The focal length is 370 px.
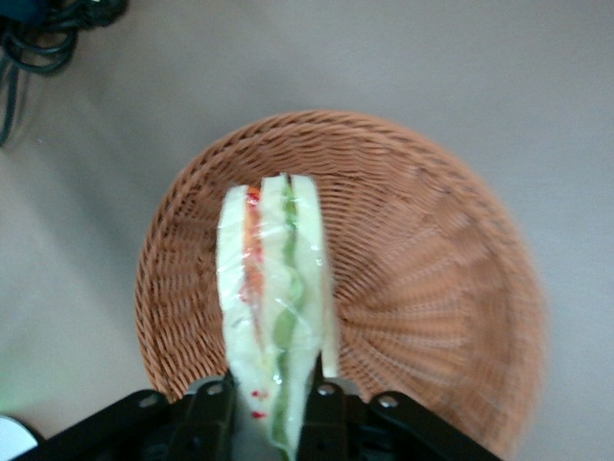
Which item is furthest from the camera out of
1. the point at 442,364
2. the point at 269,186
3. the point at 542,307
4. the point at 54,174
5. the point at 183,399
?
the point at 54,174

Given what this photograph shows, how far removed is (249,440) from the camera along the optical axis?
114mm

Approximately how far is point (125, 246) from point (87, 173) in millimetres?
86

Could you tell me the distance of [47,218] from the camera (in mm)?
401

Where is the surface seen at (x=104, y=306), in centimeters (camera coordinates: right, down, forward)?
(-21.5, 7.5, 38.7)

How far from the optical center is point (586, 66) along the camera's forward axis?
0.774 feet

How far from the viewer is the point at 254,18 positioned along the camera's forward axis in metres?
0.305

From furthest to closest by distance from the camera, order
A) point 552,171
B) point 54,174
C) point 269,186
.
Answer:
point 54,174, point 552,171, point 269,186

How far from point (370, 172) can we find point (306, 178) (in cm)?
11.1

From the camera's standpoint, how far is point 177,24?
0.329 meters

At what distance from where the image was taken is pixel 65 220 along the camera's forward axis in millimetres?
393

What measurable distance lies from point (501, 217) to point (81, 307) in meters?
0.411

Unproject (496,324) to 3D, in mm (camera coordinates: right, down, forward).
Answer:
(119, 56, 236)

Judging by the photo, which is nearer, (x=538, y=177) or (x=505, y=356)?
(x=505, y=356)

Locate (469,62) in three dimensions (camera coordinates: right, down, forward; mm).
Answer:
(111, -120, 257)

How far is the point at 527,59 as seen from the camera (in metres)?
0.246

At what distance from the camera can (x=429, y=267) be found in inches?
10.52

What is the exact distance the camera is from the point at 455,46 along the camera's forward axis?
0.259m

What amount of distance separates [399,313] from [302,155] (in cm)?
13.7

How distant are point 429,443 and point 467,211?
166mm

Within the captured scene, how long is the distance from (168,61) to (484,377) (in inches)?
14.18

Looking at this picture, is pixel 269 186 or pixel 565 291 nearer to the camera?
pixel 269 186
